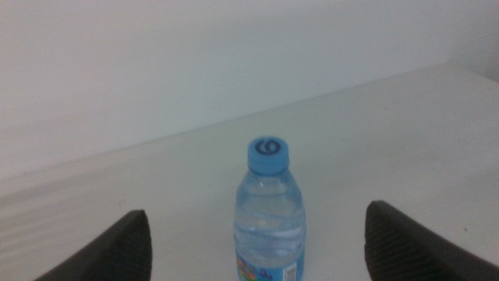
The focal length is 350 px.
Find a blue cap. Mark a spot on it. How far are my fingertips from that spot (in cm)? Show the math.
Where the fingertips would meet: at (261, 232), depth ≈ 11.9 cm
Blue cap: at (267, 148), depth ≈ 28.5 cm
Ahead = object depth − fingertip depth = 28.5 − 11.9 = 16.6 cm
Right of the fingertips ≈ 1.1 cm
Down from the fingertips ≈ -2.5 cm
Total distance = √(ahead² + right² + down²) = √(16.6² + 1.1² + (-2.5)²) = 16.8 cm
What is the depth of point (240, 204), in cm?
30.8
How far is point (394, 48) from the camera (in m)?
0.686
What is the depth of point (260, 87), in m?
0.611
